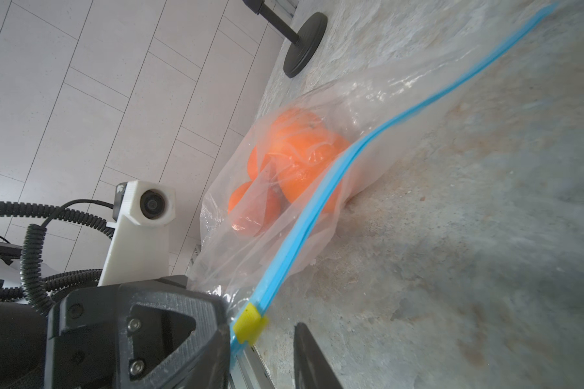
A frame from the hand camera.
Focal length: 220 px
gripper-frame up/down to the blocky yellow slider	7 millimeters up
